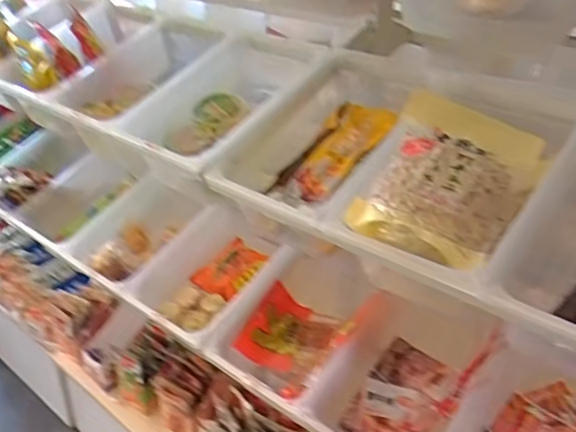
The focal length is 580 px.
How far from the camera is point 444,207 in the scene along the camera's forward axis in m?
0.639

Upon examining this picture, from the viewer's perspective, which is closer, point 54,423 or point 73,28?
point 73,28

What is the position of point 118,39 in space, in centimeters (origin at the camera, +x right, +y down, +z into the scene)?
(-39.8, -41.5, 134.1)

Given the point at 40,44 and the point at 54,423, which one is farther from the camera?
the point at 54,423

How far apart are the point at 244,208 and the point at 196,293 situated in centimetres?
36.5

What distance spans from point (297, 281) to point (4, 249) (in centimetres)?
91.8

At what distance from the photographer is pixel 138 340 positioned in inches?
45.26

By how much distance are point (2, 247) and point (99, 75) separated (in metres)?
0.684

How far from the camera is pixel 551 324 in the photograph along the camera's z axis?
0.532 m

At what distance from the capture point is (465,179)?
0.668m

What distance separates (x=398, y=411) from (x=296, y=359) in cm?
19.3

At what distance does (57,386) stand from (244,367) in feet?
2.476

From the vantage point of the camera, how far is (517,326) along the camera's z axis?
567 millimetres

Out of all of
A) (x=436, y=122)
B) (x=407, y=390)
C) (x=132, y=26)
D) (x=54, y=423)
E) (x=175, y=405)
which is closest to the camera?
(x=436, y=122)

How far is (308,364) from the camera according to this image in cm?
99.1

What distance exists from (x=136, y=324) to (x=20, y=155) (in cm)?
56.8

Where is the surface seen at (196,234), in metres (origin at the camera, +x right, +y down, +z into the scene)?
(-0.179, 0.035, 1.116)

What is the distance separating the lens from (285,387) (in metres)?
0.986

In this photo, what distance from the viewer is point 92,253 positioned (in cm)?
111.6

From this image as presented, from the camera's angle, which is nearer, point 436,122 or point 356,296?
point 436,122

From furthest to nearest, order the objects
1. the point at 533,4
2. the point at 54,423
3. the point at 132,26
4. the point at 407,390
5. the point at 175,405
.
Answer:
the point at 54,423 → the point at 132,26 → the point at 175,405 → the point at 407,390 → the point at 533,4

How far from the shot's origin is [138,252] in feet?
3.969

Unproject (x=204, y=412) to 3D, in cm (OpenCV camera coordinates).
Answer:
(-15.1, 35.7, 104.1)
